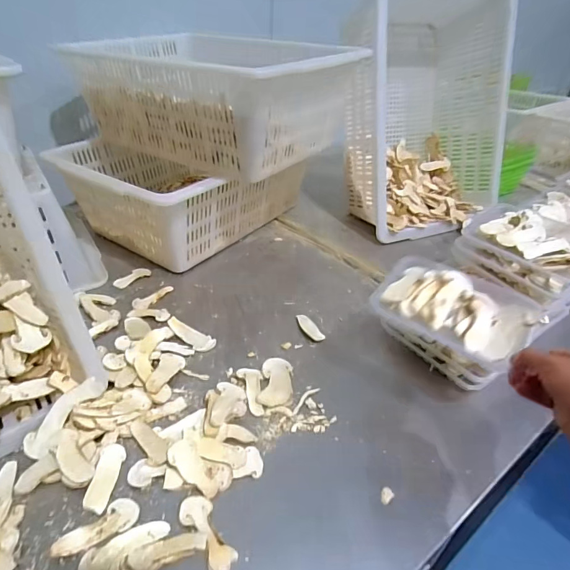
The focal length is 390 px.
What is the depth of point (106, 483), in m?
0.448
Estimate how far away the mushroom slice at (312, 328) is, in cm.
66.1
